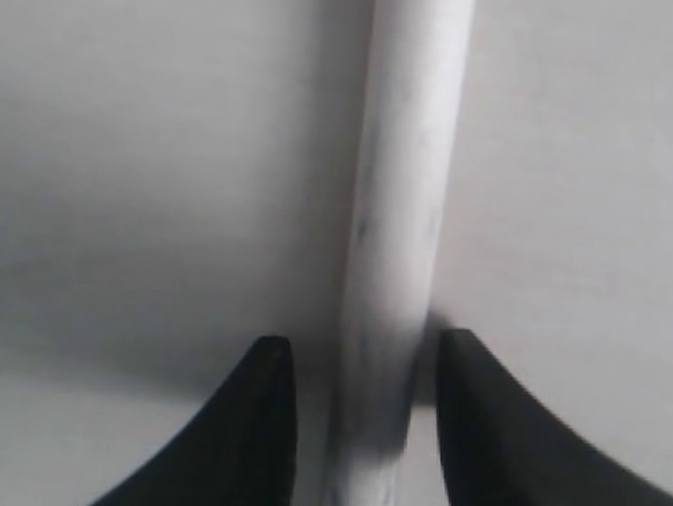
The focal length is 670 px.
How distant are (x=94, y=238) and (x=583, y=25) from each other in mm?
89

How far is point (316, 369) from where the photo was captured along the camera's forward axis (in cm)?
12.8

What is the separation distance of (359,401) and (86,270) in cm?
5.4

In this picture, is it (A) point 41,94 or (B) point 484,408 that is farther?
(A) point 41,94

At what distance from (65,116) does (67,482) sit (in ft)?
0.25

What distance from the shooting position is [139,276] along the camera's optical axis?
0.403 feet

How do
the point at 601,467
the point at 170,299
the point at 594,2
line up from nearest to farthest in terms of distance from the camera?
the point at 601,467, the point at 594,2, the point at 170,299

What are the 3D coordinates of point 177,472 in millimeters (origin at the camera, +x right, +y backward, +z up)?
(-18, -79, -25)

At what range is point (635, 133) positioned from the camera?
107 millimetres

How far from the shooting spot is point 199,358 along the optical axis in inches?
5.07

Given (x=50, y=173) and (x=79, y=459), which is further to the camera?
(x=79, y=459)

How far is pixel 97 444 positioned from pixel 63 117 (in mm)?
65

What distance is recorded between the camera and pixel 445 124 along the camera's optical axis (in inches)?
3.93

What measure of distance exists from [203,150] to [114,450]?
65mm

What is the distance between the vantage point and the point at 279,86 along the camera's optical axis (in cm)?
10.7

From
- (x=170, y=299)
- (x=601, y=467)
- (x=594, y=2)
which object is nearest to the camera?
(x=601, y=467)

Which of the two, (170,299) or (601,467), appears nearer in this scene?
(601,467)

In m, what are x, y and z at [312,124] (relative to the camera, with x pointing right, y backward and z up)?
(-0.004, -0.110, 0.021)

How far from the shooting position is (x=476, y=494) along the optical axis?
3.71 inches

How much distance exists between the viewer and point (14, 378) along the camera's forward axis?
0.13 meters

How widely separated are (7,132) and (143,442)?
64 millimetres

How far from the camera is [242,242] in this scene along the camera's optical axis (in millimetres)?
119

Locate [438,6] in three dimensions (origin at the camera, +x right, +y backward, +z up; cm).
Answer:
(1.4, -9.2, 3.5)
